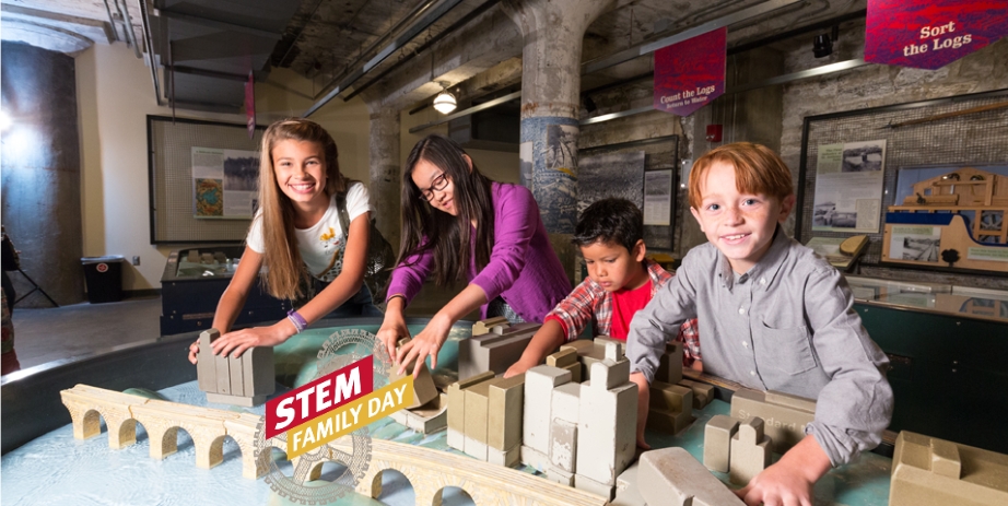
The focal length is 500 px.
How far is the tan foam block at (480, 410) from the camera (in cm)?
87.0
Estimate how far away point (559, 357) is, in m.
0.992
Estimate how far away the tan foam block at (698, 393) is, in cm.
113.0
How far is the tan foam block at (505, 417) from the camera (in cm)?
83.4
